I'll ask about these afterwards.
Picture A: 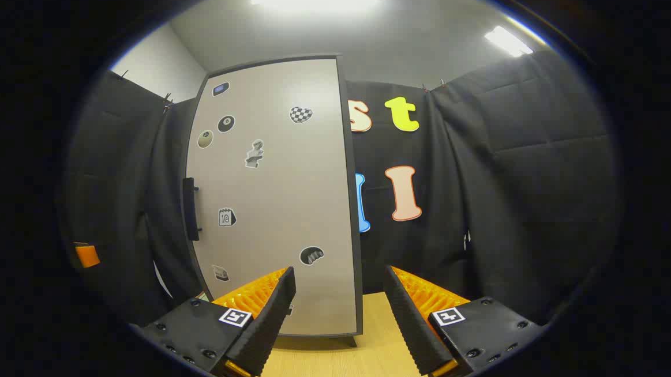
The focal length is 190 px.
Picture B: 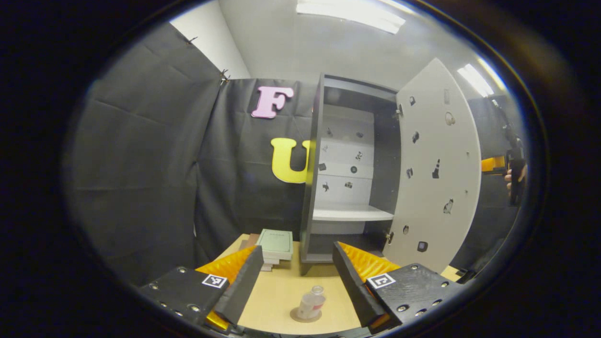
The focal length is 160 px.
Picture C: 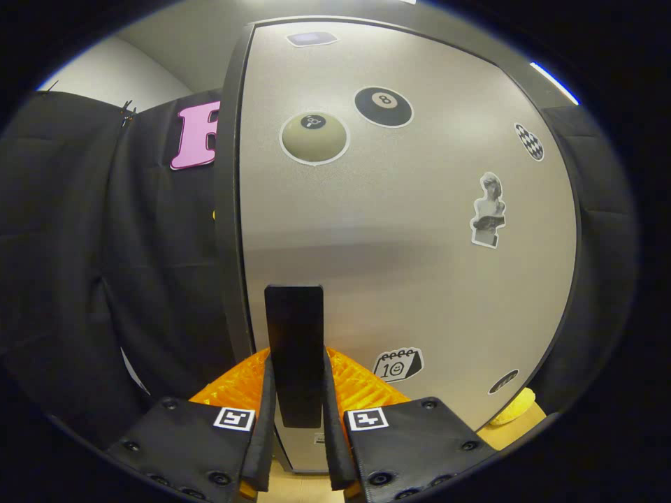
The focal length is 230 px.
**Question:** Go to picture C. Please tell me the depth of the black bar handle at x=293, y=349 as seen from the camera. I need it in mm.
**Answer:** 109 mm

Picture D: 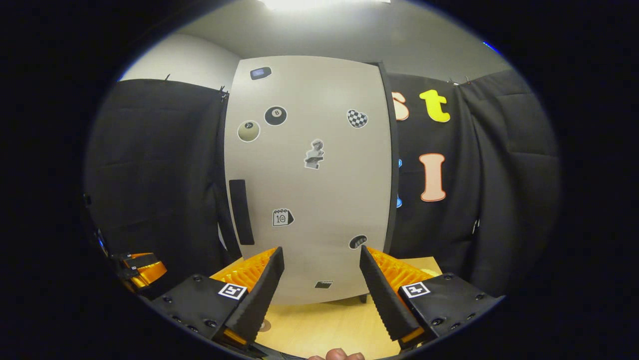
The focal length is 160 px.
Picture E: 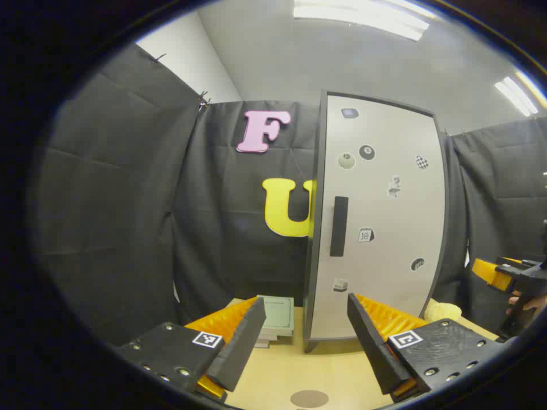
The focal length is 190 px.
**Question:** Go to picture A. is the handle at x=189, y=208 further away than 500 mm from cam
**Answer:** no

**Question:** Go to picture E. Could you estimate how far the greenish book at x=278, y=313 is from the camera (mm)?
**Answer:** 646 mm

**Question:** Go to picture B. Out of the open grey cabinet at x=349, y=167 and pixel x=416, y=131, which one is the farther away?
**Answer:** the open grey cabinet at x=349, y=167

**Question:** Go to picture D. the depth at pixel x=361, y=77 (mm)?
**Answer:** 270 mm

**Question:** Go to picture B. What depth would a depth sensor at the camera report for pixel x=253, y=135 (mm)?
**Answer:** 1109 mm

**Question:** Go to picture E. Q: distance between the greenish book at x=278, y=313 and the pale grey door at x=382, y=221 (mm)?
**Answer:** 595 mm

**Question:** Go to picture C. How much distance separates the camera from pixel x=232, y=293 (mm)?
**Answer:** 128 mm

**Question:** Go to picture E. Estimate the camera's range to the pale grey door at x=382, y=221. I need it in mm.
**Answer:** 422 mm

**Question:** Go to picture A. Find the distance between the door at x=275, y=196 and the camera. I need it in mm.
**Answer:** 333 mm

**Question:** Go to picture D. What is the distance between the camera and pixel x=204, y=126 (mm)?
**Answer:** 760 mm

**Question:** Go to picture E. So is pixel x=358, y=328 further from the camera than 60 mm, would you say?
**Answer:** yes

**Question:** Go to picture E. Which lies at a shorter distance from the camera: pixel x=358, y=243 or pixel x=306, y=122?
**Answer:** pixel x=358, y=243

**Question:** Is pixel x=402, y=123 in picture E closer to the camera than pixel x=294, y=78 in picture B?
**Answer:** yes

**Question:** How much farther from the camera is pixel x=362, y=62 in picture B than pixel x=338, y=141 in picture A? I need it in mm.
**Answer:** 1669 mm

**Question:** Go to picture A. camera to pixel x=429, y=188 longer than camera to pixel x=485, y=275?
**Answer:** yes

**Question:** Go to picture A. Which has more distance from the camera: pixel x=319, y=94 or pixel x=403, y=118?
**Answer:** pixel x=403, y=118

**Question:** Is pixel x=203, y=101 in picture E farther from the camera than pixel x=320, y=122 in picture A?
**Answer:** yes

